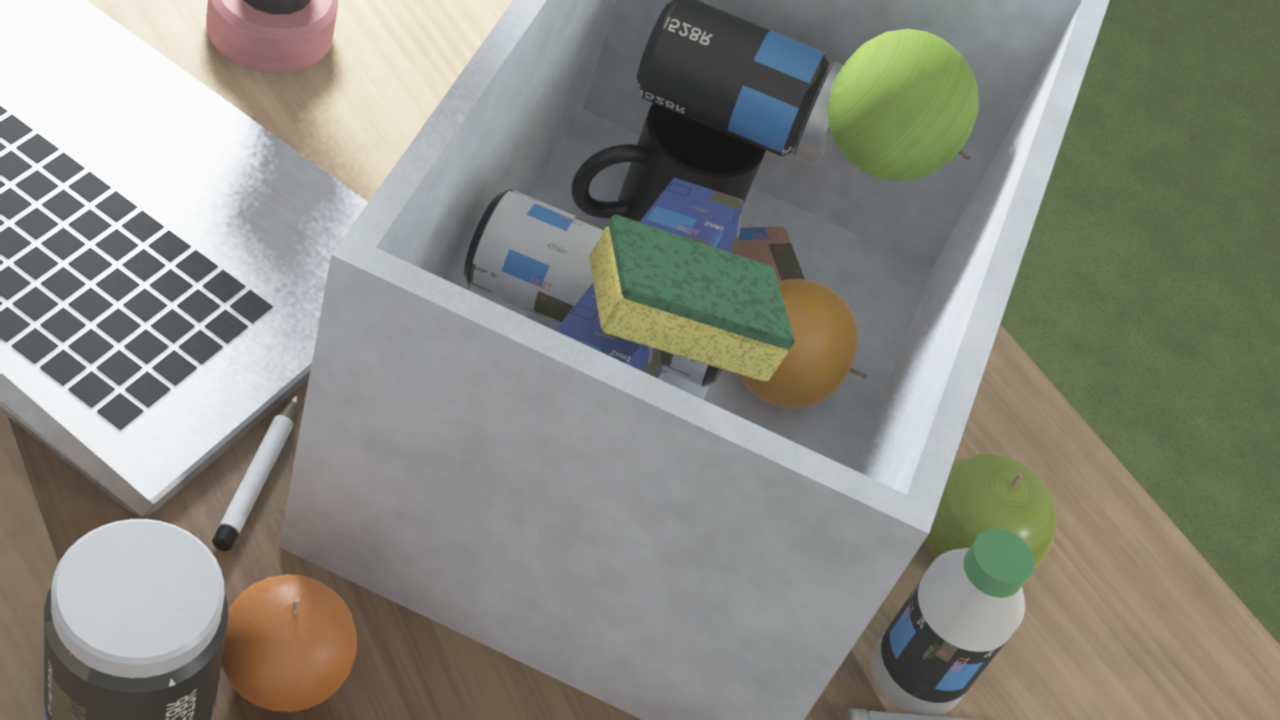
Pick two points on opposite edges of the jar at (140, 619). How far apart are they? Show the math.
True size ≈ 7.3 cm
Endpoints: (44, 619), (227, 619)
Apparent size = 227 - 44 = 183 px
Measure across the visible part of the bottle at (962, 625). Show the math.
True size ≈ 4.9 cm
Endpoints: (914, 589), (997, 651)
Apparent size = √((997 - 914)² + (651 - 589)²) = 104 px
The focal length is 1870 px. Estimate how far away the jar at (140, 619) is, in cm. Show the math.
Depth = focal length · true size / apparent size = 1870 · 7.3 / 183 = 74.6 cm
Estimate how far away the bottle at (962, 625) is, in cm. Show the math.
Depth = focal length · true size / apparent size = 1870 · 4.9 / 104 = 88.1 cm
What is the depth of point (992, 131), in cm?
104.6
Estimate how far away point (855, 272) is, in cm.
111.5
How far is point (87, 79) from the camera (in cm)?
104.8
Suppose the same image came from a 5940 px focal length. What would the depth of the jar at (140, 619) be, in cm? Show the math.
Depth = focal length · true size / apparent size = 5940 · 7.3 / 183 = 237.0 cm
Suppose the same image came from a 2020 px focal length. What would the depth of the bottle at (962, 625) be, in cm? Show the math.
Depth = focal length · true size / apparent size = 2020 · 4.9 / 104 = 95.2 cm
